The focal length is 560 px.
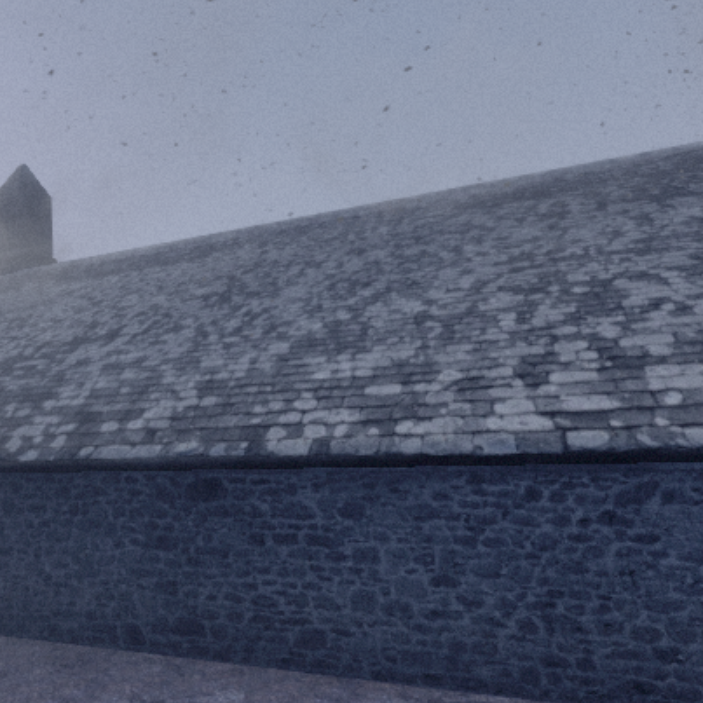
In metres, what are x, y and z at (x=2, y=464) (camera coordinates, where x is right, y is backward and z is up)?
(-6.02, -8.88, -1.96)

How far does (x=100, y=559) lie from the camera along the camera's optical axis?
27.6ft

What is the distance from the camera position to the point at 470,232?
40.3ft

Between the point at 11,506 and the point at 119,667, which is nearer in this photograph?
the point at 119,667

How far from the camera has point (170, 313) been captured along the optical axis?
40.8 ft

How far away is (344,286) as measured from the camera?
1144cm

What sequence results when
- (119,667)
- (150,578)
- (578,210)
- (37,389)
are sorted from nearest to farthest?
(119,667), (150,578), (37,389), (578,210)

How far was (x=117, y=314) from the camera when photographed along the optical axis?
1311 cm

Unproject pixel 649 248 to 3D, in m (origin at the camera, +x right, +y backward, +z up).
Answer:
(4.91, -10.17, 1.72)

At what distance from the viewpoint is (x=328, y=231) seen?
14516mm

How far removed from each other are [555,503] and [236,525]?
425 centimetres

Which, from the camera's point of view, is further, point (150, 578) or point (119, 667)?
point (150, 578)

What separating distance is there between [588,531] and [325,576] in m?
3.31

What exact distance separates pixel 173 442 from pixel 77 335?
19.2ft

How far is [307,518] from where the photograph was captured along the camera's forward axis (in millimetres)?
7715

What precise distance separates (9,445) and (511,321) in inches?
350

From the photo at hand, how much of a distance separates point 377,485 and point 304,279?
5.93 metres

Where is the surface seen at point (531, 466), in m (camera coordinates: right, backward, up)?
(2.14, -7.19, -1.42)

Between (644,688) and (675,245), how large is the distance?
682cm

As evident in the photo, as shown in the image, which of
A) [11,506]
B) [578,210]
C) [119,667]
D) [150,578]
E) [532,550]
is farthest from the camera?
[578,210]

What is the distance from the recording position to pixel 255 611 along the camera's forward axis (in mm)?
7721

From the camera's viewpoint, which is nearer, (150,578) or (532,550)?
(532,550)

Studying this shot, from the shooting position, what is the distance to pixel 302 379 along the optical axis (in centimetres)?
914
